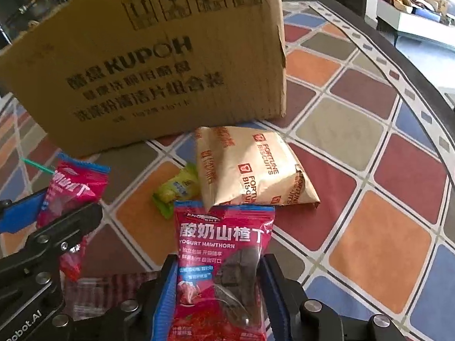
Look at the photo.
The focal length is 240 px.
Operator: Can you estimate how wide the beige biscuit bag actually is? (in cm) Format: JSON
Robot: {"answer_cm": 6.0}
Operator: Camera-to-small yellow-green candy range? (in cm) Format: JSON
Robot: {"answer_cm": 16.8}
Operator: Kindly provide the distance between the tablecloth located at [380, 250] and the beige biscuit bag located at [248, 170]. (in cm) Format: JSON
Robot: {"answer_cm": 10.4}
